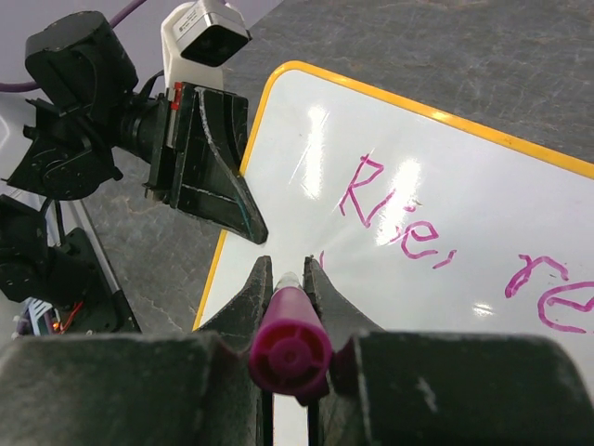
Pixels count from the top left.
So how far away from us is the spot at (304, 83) in this picture? Say it as you would aloud. two hundred forty-six millimetres
What is the depth value of the spot at (402, 296)? Say it as you would aloud. two hundred sixteen millimetres
distance camera the spot at (546, 219)
Say it as you would aloud. one hundred seventy-one millimetres
How much is the distance from the spot at (70, 88) to the spot at (48, 48)? Say it as you would aloud. thirty millimetres
Give the depth of the spot at (70, 88) relative to the camera. Say it as you would aloud. two hundred eighty-six millimetres
